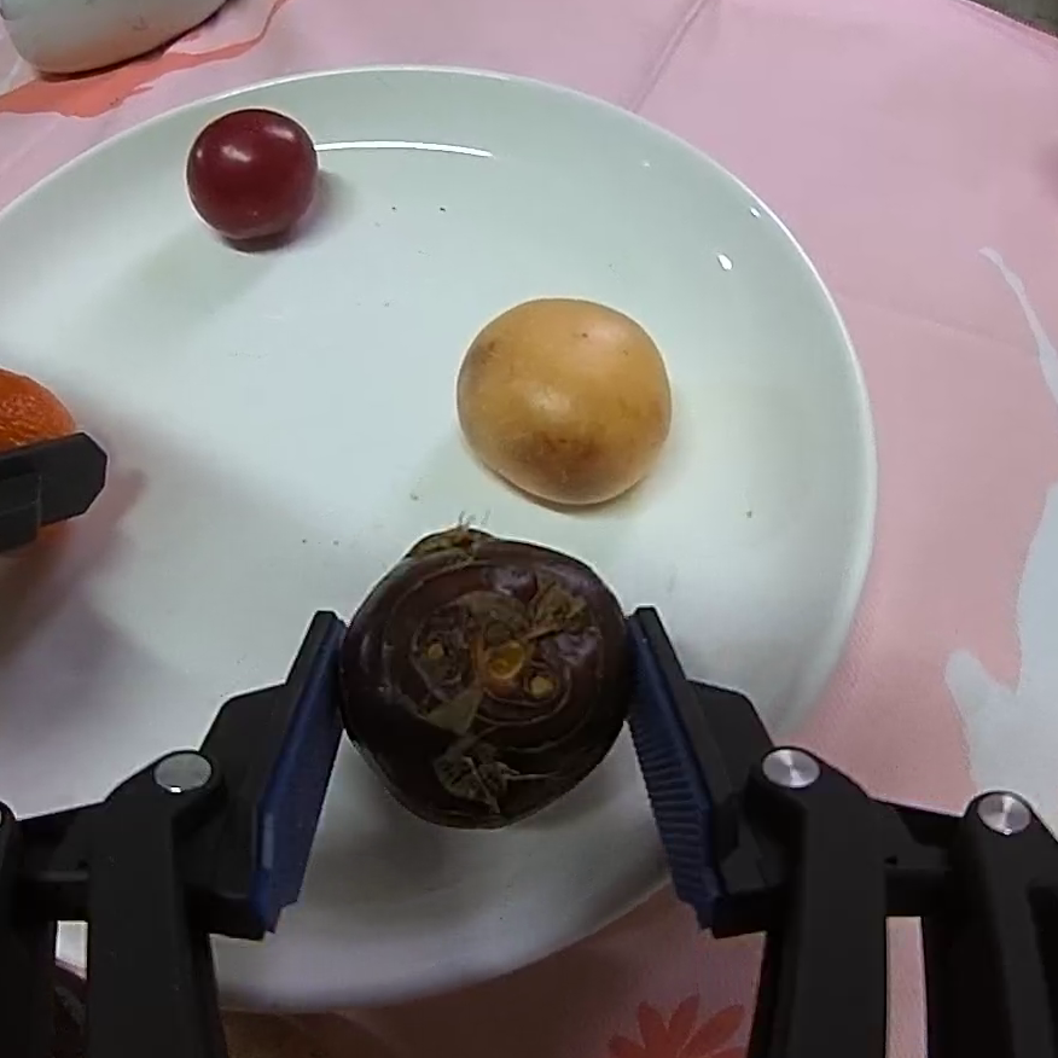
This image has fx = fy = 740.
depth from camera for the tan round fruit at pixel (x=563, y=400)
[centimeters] approximately 14.4 cm
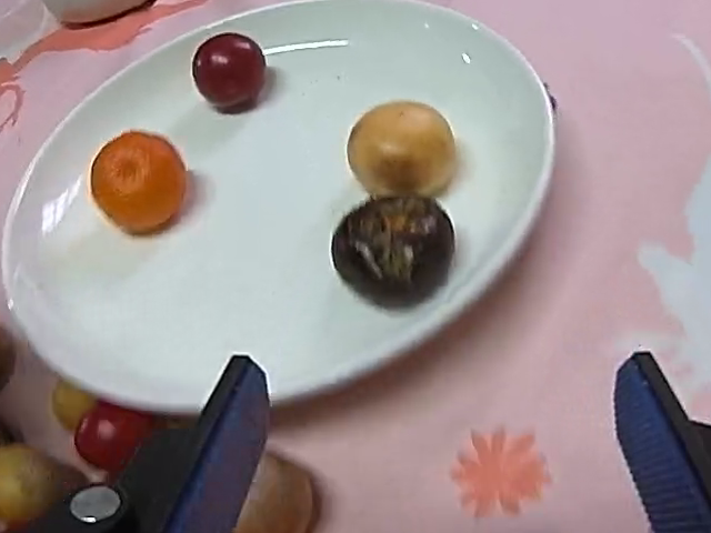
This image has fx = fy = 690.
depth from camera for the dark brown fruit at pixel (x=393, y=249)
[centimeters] approximately 24.0 cm
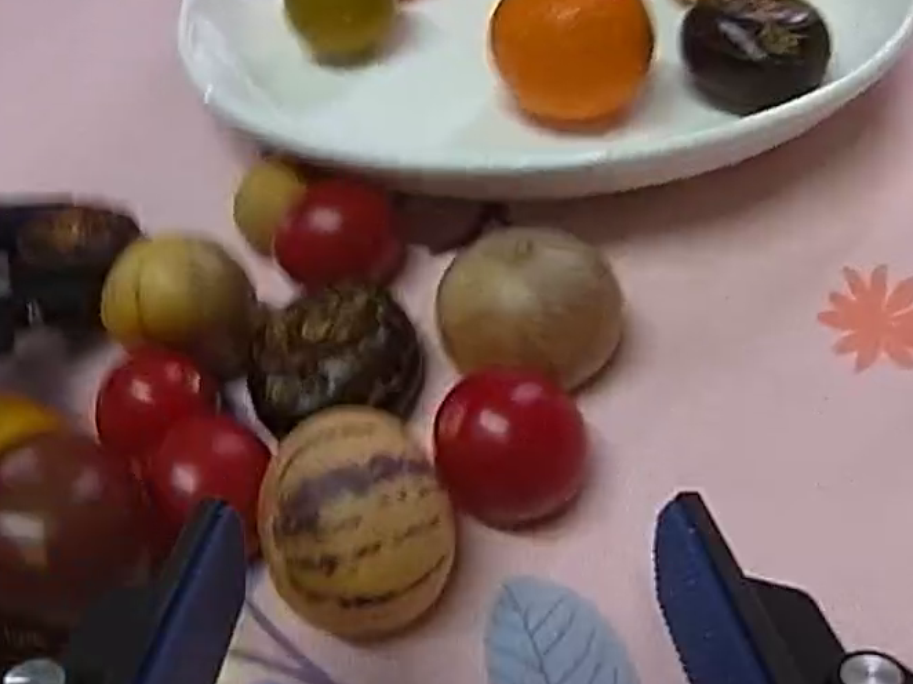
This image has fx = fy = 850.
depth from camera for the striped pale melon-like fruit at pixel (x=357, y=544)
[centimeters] approximately 13.9 cm
